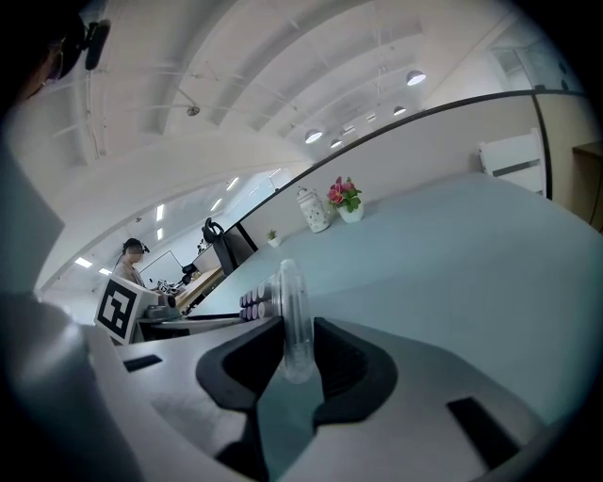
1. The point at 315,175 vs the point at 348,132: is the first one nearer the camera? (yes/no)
Yes
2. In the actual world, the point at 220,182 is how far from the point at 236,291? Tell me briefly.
About 3.02 m apart.
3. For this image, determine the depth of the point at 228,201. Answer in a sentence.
It's roughly 5.21 m from the lens.
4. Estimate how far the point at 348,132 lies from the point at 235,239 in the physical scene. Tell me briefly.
Around 6.04 m.
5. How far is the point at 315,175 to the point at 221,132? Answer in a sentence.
I'd say 3.78 m.
